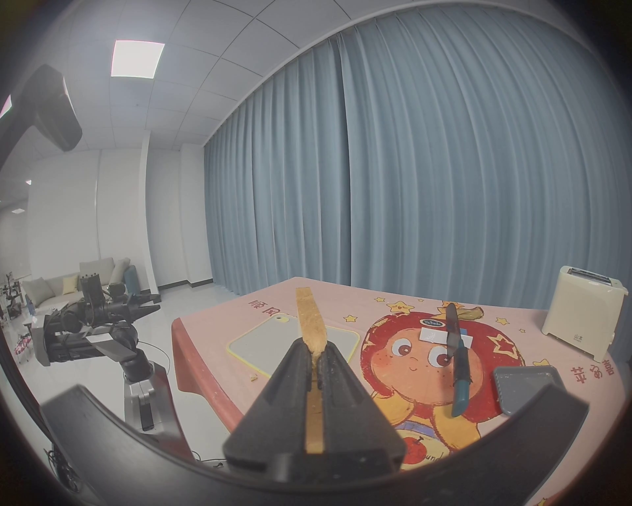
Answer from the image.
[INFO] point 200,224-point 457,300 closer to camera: point 457,300
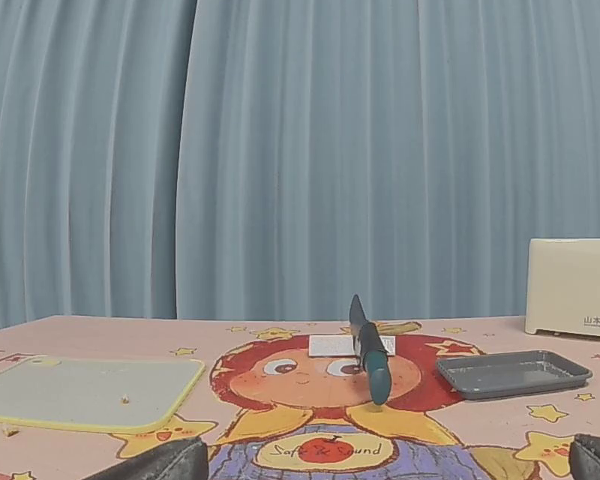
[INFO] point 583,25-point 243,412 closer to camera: point 243,412
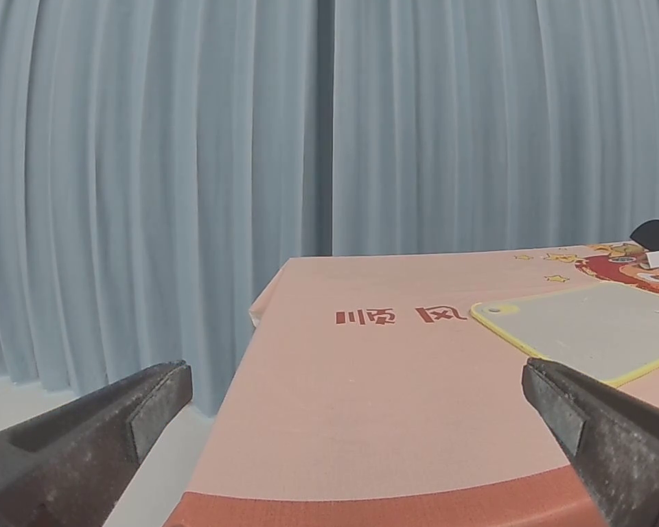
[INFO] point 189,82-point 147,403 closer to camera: point 147,403
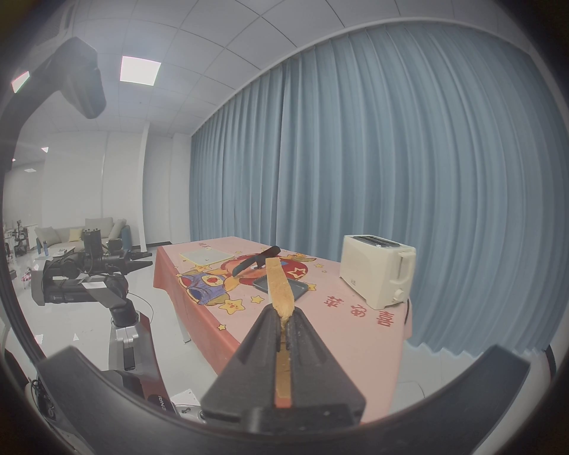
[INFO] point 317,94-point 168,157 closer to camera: point 317,94
